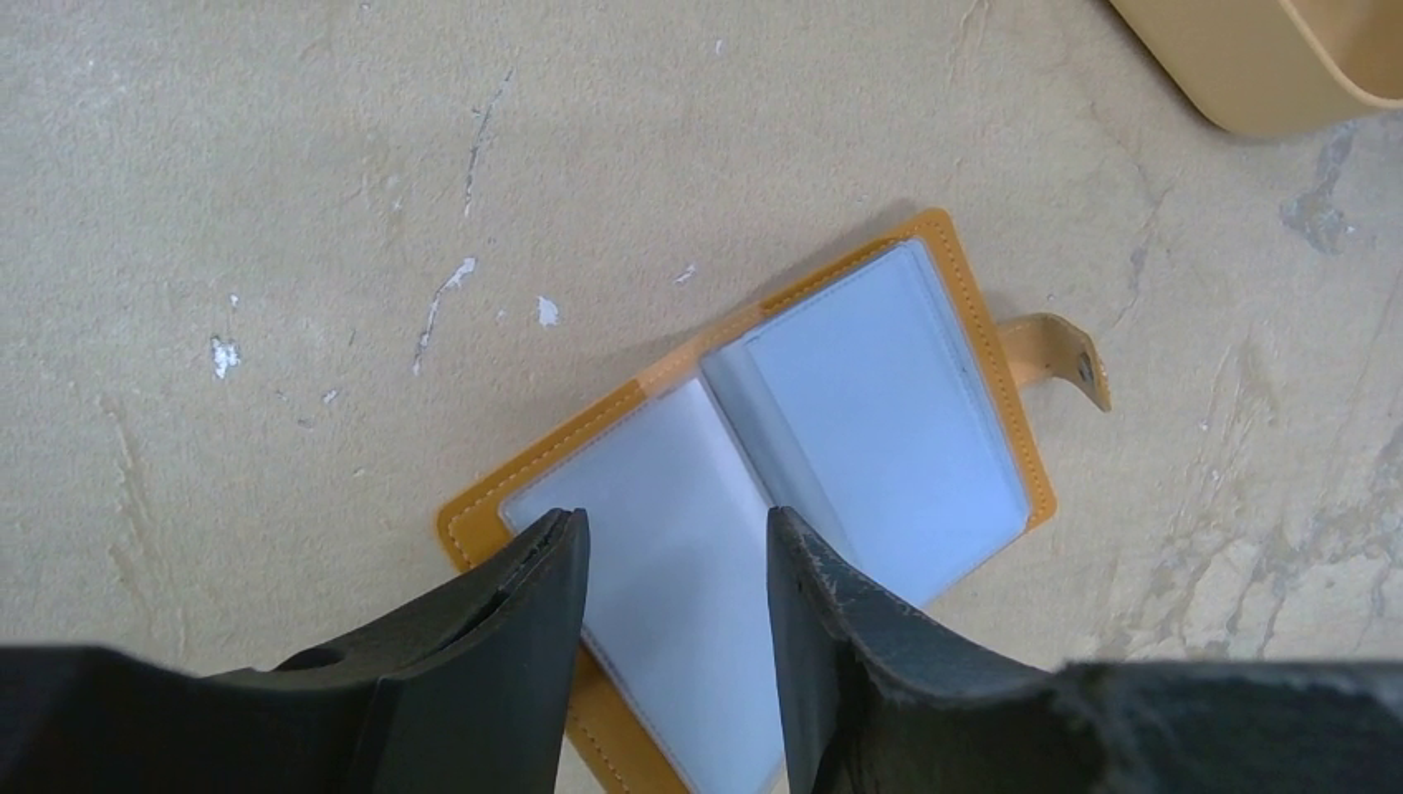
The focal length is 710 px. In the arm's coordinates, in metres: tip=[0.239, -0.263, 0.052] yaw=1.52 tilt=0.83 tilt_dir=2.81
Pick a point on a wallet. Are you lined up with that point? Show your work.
Wallet: pixel (831, 409)
Where the gripper would land, going straight down: (652, 505)
Gap right in the image ≈ 0.049 m
Gap up in the image ≈ 0.023 m
Image right, in the arm's axes = (cos(yaw), sin(yaw)) = (cos(1.52), sin(1.52)) = (0.051, 0.999)
Image up, in the arm's axes = (-sin(yaw), cos(yaw)) = (-0.999, 0.051)
Move = gap right × image right + gap up × image up = 0.049 × (0.051, 0.999) + 0.023 × (-0.999, 0.051) = (-0.020, 0.050) m
New position = tip + move = (0.239, -0.263) + (-0.020, 0.050) = (0.219, -0.213) m
Length of the move = √((-0.020)² + 0.050²) = 0.054 m
Lined up (within 0.02 m)? 0.054 ≥ 0.02, so no
